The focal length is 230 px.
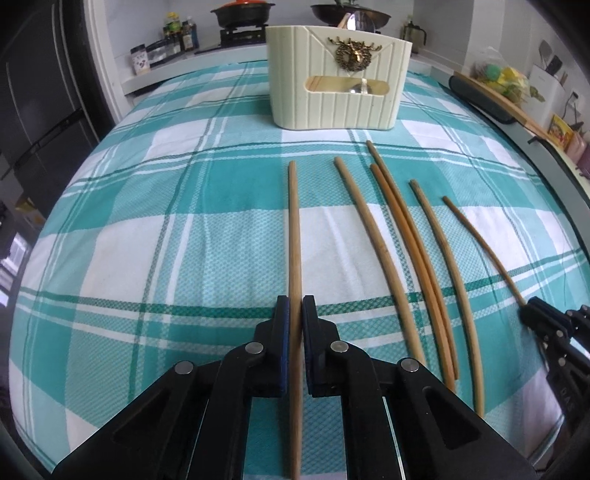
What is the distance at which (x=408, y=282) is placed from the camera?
129 mm

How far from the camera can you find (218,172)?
0.193m

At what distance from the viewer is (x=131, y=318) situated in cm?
11.7

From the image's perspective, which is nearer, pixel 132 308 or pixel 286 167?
pixel 132 308

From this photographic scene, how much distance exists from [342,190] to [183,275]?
0.134m

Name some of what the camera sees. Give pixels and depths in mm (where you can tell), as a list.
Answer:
- cream utensil holder [337, 77]: 184 mm
- teal checked tablecloth [147, 229]: 158 mm
- bag [505, 79]

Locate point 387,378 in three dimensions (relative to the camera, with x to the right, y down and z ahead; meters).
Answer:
(0.032, 0.045, 0.063)

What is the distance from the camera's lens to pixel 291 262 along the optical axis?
13.9cm

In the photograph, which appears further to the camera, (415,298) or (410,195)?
(410,195)

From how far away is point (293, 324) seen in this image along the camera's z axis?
0.375 ft

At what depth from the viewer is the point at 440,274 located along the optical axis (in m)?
0.133

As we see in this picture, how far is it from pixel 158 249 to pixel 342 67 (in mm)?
235

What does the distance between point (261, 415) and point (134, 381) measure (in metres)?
0.080

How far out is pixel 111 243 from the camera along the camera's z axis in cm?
15.1

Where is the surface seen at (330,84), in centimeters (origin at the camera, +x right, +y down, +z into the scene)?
(3.9, -16.5, 19.1)

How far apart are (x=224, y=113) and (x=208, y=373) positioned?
314mm

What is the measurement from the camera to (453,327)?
0.111m
